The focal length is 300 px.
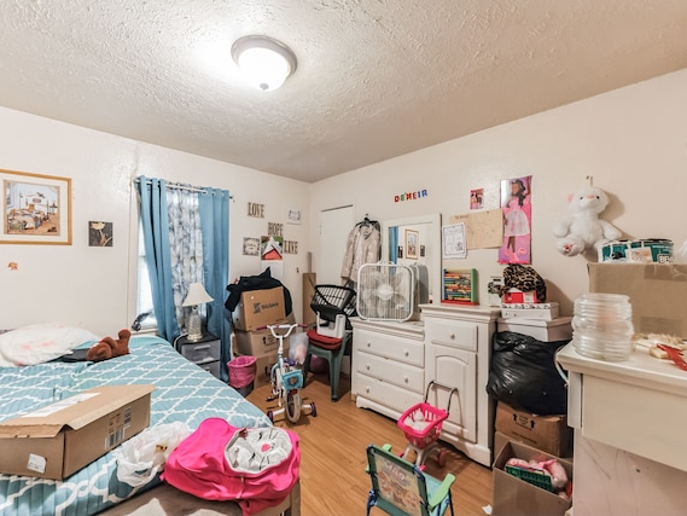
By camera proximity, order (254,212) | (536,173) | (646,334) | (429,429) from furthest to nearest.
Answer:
(254,212) → (536,173) → (429,429) → (646,334)

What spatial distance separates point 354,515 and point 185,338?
2.04m

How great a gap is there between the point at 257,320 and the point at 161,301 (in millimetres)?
898

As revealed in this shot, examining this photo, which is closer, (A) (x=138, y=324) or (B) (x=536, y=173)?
(B) (x=536, y=173)

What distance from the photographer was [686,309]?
0.79 m

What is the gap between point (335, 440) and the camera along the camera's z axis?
2192mm

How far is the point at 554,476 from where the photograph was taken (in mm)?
1421

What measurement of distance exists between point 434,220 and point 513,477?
6.27 feet

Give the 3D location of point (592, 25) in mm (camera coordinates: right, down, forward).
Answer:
(1126, -1048, 1341)

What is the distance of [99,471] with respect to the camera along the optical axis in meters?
0.94

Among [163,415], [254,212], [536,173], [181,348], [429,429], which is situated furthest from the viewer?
[254,212]

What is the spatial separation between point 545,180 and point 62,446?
2.80m

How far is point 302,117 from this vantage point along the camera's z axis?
7.36 feet

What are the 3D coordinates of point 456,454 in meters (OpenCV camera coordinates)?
(0.79, 1.37, 2.06)

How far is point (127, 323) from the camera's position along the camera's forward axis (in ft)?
8.82

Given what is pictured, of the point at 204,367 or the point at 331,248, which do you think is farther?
the point at 331,248

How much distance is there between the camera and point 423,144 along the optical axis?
107 inches

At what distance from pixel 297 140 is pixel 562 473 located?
2821mm

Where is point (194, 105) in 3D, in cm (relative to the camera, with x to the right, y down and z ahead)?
(-103, -106, 208)

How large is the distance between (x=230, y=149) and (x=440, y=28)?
2.15 m

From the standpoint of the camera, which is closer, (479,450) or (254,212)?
(479,450)

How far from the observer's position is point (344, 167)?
341 centimetres

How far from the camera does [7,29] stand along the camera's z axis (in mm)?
1411
